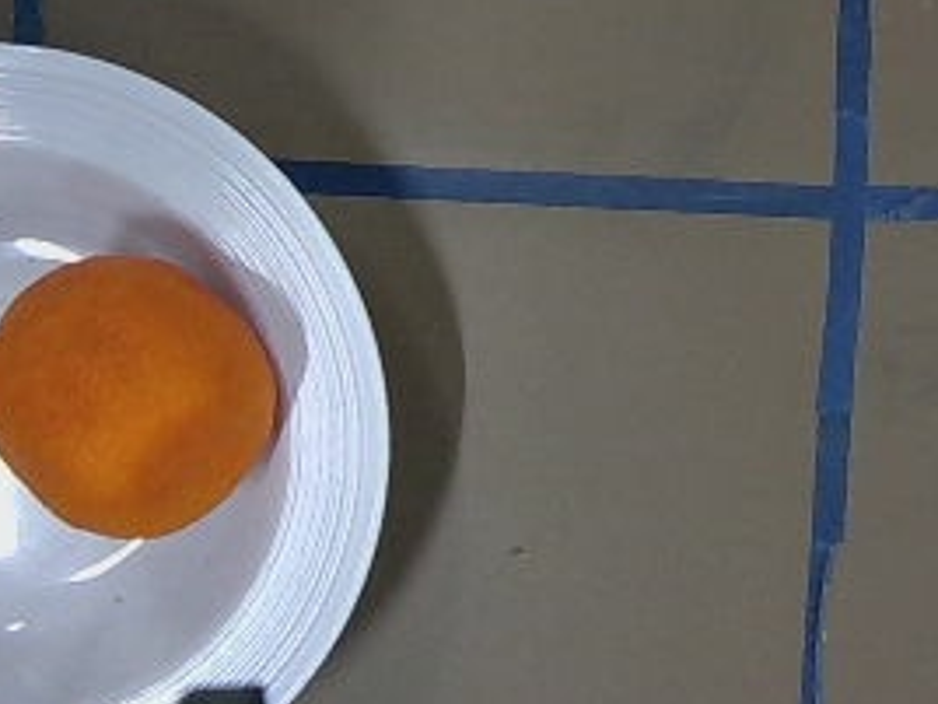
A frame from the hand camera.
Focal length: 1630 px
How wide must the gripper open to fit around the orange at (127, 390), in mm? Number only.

77

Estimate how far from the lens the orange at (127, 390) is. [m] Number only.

0.424

